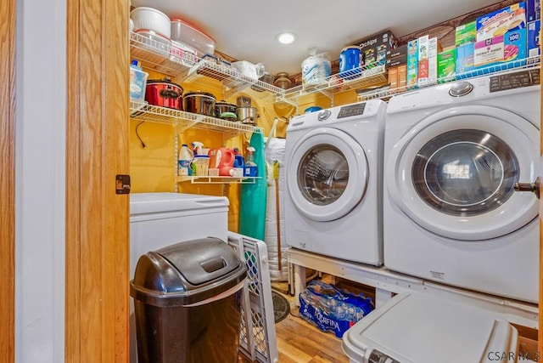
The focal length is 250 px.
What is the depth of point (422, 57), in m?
1.681
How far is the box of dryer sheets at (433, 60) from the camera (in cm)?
164.7
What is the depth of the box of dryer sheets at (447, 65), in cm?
158.8
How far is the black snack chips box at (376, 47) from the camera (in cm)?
197.4
